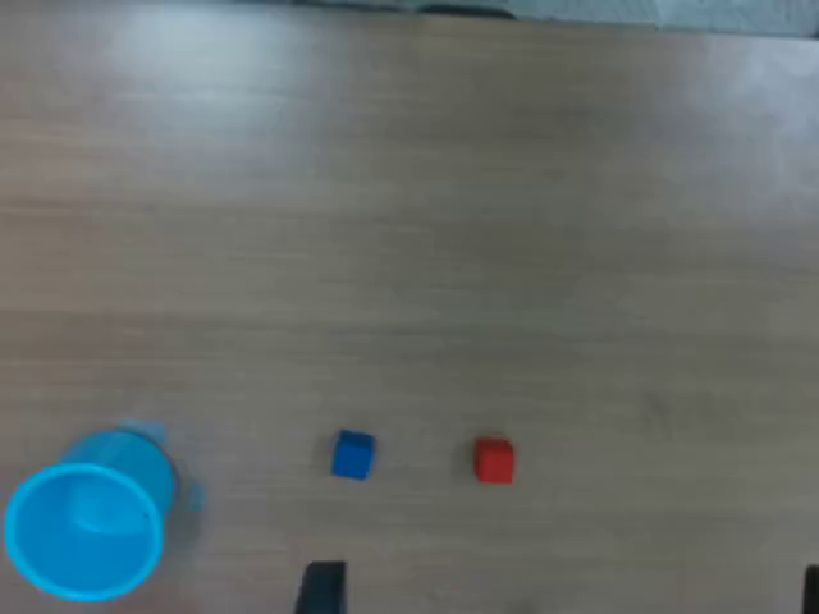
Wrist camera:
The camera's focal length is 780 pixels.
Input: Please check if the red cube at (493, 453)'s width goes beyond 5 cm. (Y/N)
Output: N.
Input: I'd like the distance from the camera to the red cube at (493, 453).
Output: Roughly 56.4 cm.
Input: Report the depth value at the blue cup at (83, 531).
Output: Roughly 57.6 cm.
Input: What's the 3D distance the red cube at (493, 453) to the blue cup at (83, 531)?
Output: Roughly 30.3 cm.
